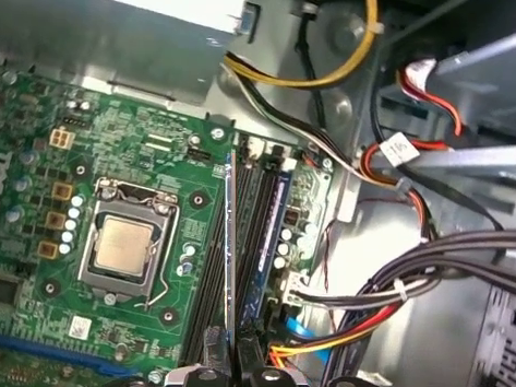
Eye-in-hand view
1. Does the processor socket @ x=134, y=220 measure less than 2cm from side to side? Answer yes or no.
no
